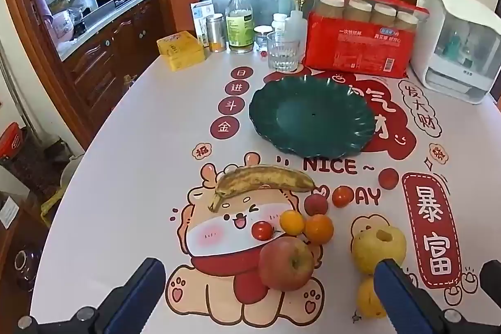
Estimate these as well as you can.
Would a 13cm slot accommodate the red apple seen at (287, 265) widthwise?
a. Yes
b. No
a. Yes
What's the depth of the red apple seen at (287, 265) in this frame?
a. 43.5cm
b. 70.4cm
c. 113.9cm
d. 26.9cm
d. 26.9cm
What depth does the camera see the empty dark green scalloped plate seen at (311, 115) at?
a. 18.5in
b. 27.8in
a. 18.5in
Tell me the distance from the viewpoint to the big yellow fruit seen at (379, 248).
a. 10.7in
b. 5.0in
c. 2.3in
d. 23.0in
a. 10.7in
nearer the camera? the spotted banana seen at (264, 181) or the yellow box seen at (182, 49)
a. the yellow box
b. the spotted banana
b. the spotted banana
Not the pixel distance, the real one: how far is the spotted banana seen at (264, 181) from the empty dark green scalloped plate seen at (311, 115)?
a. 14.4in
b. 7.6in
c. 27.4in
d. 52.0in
b. 7.6in
